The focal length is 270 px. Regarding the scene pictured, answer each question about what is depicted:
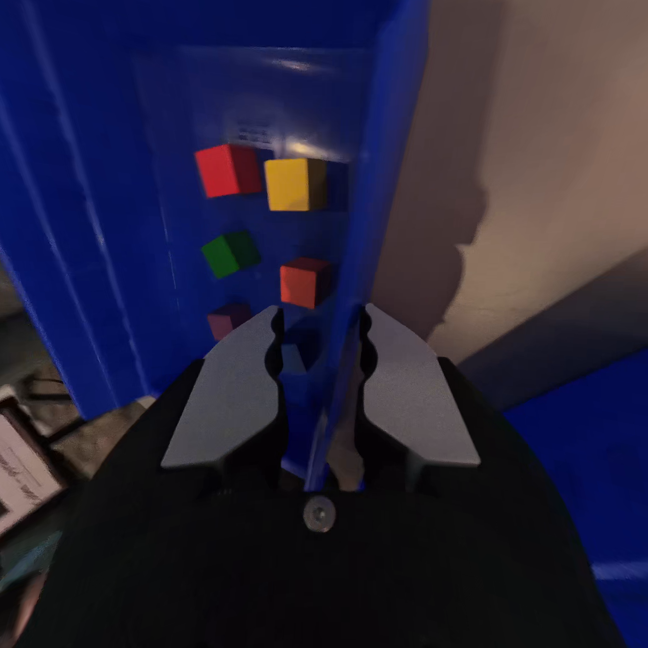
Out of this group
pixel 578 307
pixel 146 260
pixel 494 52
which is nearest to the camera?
pixel 494 52

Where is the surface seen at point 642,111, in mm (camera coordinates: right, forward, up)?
(123, 105, 82)

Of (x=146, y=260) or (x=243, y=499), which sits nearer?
(x=243, y=499)

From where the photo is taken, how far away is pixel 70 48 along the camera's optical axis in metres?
0.149

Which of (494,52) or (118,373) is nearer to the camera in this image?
(494,52)

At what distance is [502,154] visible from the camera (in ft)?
0.417

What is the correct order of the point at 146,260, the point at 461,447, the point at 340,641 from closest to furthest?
the point at 340,641 < the point at 461,447 < the point at 146,260

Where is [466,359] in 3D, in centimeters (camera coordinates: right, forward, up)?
(9.4, 17.9, -2.4)

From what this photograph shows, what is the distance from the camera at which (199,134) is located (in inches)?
7.14

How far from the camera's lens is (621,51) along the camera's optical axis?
10.1cm

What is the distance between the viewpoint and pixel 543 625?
3.8 centimetres

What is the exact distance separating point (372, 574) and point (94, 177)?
0.251 meters

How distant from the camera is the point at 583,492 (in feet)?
0.346

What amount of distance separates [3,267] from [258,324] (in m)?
0.836

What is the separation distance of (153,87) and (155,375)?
233 mm

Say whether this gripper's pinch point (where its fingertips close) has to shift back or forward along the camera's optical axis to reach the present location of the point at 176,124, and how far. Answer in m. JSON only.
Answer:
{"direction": "forward", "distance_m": 0.039}

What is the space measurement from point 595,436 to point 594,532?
0.142ft

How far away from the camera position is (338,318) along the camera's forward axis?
11.3 centimetres

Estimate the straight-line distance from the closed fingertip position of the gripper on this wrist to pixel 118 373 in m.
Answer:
0.210

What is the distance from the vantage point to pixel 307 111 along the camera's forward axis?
15.0cm

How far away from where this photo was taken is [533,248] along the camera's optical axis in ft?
0.454

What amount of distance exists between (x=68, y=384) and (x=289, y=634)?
262 mm

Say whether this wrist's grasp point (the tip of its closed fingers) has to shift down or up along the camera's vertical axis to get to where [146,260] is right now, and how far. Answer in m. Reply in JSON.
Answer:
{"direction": "up", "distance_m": 0.047}

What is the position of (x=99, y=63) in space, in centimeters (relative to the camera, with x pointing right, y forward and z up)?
(-13.4, 16.2, 15.5)

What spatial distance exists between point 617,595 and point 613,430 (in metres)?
0.188

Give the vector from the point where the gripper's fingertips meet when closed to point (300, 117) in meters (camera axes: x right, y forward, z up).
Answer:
(-0.012, 0.007, 0.110)

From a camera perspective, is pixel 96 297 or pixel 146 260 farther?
pixel 146 260
